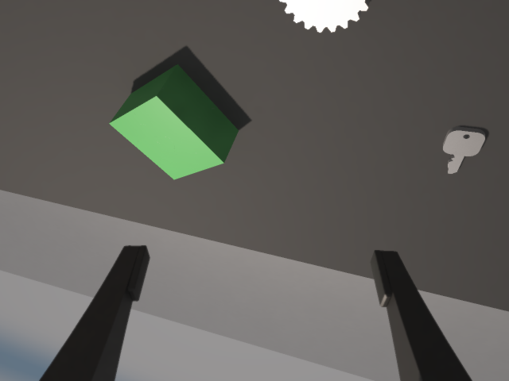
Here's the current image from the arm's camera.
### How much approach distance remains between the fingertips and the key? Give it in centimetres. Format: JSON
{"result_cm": 14.7}

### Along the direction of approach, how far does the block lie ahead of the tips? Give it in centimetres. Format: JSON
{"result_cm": 16.8}

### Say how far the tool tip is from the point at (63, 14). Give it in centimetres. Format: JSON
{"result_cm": 26.2}

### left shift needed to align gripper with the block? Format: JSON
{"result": true}

